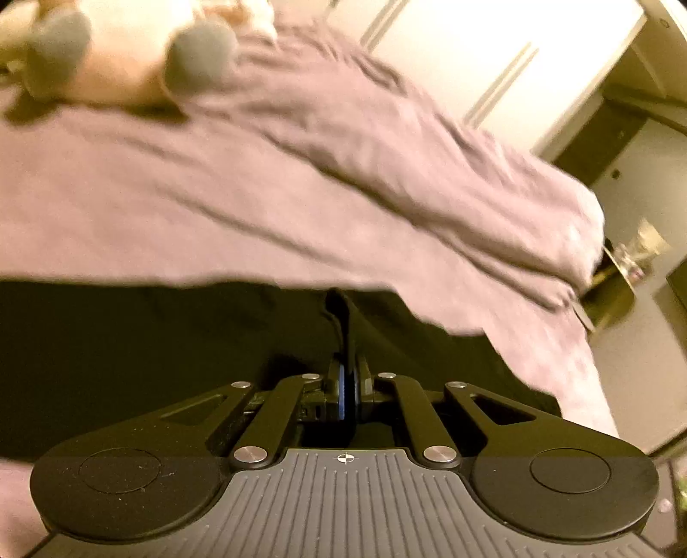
The range from the camera to point 393,64 is 159.9 cm.
The depth of the black garment at 171,343 is 18.3 cm.
Measured from the camera, the purple bed cover at 214,193 sits behind point 205,410 by 20.6 cm.
